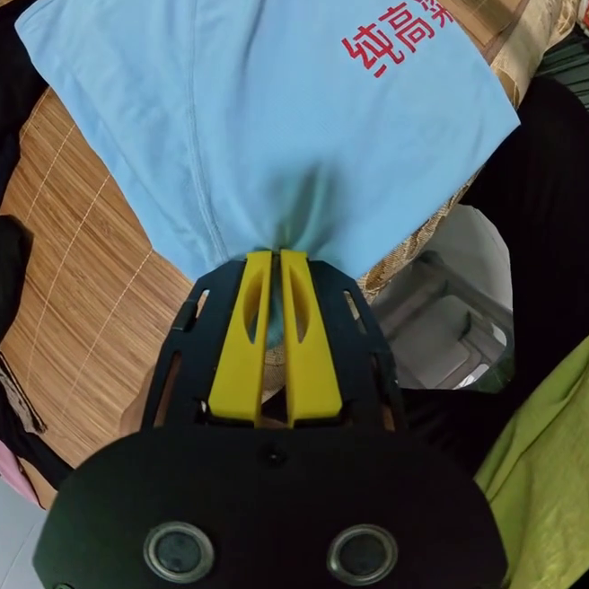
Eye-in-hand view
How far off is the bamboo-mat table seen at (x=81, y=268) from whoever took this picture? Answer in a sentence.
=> The range from the camera to the bamboo-mat table seen at (x=81, y=268) is 179 mm.
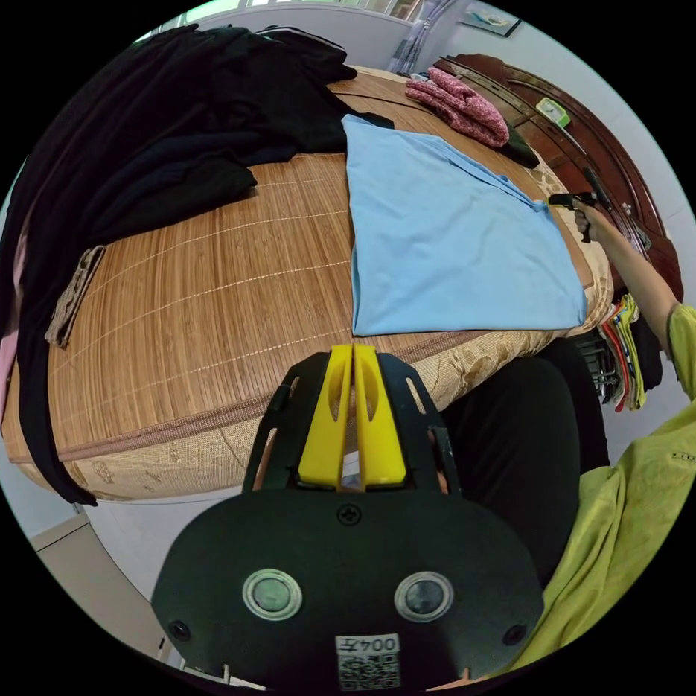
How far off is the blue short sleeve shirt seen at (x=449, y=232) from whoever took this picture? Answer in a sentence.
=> The range from the camera to the blue short sleeve shirt seen at (x=449, y=232) is 234 mm.
